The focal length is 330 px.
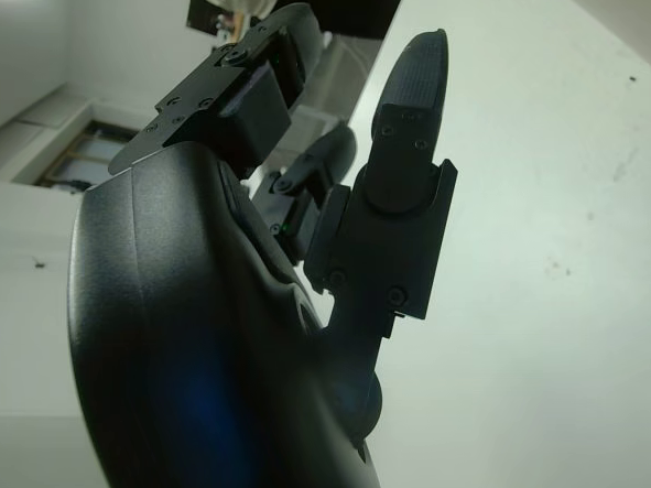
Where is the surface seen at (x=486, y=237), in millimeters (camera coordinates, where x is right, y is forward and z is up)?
(110, 225, 5)

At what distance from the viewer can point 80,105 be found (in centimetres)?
232.7

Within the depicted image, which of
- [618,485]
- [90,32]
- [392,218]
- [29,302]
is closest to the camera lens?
[392,218]

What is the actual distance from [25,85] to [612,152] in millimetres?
2902

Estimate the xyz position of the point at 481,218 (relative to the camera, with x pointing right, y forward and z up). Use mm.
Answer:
(110, 230, 18)

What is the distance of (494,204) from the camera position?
22.2cm

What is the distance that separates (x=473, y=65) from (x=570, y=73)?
8.6 centimetres

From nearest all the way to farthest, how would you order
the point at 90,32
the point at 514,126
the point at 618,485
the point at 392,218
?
1. the point at 392,218
2. the point at 618,485
3. the point at 514,126
4. the point at 90,32

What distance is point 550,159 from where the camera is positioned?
0.19 metres

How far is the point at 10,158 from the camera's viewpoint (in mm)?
1803

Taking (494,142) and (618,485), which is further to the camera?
(494,142)

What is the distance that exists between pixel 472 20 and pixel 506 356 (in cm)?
26.0

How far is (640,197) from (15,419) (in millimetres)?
1287

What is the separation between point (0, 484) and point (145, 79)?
2.51 m

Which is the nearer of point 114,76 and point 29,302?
point 29,302

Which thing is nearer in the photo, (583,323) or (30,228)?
(583,323)

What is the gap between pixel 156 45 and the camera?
2.25 m

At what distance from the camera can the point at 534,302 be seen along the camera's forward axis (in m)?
0.19

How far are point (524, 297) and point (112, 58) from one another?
2.95 m

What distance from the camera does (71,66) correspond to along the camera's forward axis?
224.7 centimetres

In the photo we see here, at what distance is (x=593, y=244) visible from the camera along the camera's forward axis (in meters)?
0.17

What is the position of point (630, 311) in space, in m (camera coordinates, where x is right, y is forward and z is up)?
(0.139, 0.149, -0.031)

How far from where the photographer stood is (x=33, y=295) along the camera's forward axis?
44.55 inches
